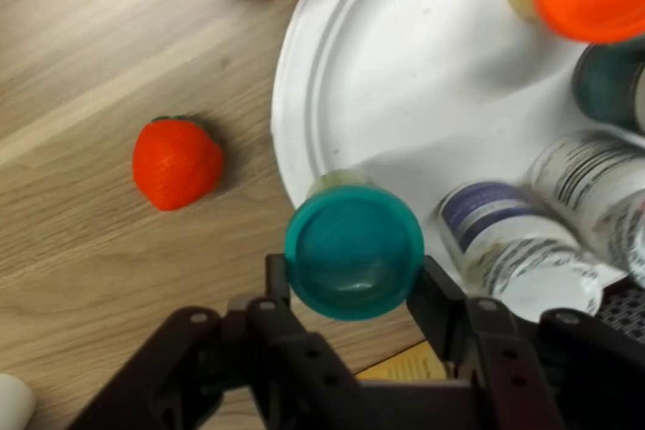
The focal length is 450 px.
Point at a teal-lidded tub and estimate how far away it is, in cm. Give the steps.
Location: (354, 249)
Endpoints: (322, 314), (383, 189)
Span in pixels = sqrt((383 - 322)**2 + (314 - 189)**2) = 139 px
Real span ~ 5.3 cm
Depth = focal length * real span / span in pixels = 450 * 5.3 / 139 = 17.2 cm
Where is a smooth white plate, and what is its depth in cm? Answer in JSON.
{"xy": [400, 102], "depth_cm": 22.6}
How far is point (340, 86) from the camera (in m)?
0.22
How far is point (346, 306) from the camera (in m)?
0.17
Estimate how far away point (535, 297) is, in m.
0.17
